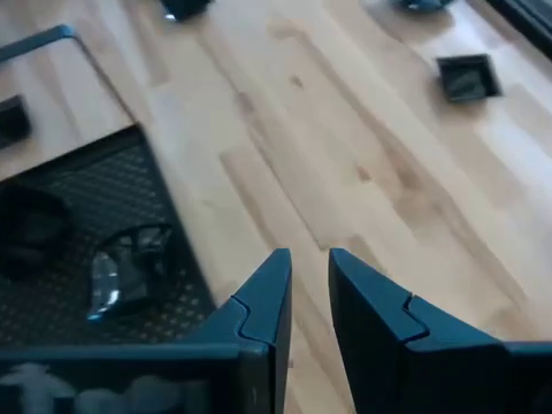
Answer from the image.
**Question:** Work out which of the surface at (50, 107) and the surface at (361, 385) is closer to the camera.
**Answer:** surface at (361, 385)

**Question:** i need the depth for the surface at (462, 283)
(Unit: cm)
**Answer:** 35.1

**Question:** From where this photo was taken, how far away is the surface at (462, 85), in cm?
**Answer:** 42.8

**Question:** The surface at (474, 146) or the surface at (331, 27): which one is nearer the camera?
**Answer:** surface at (474, 146)

**Question:** If you measured straight from the surface at (389, 92) to the surface at (462, 85) with a ruler, what would you get, in cm?
**Answer:** 8.4

**Question:** Estimate how far from the lens the surface at (389, 92) is. (Unit: cm)
**Answer:** 43.9

**Question:** What's the spatial distance between the surface at (462, 283) and the surface at (361, 385), in cm?
**Answer:** 31.5

